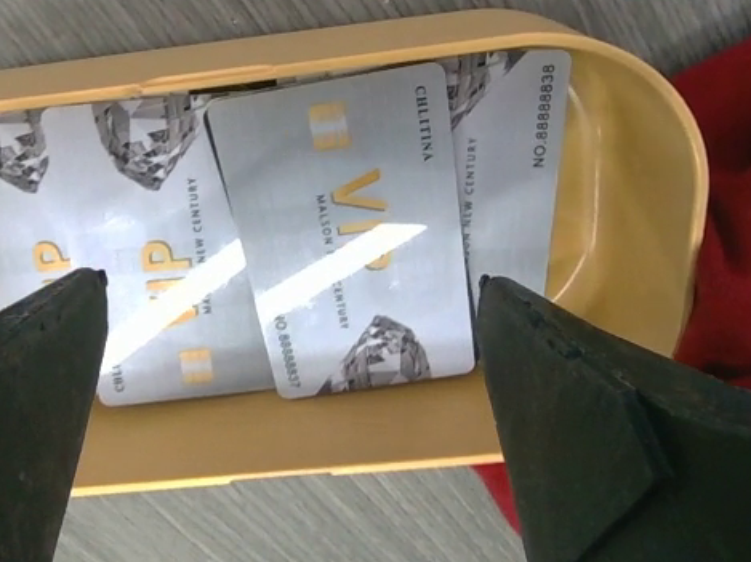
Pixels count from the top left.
How much more must the gripper move forward for its fingers to be level with the tan oval tray at (615,143)?
(a) 3.1 cm
(b) 10.5 cm
(c) 5.7 cm
Answer: a
Looking at the image, how far left or right of the fingertips is the tan oval tray at (615,143)?
(a) 7.4 cm left
(b) 7.4 cm right
Answer: b
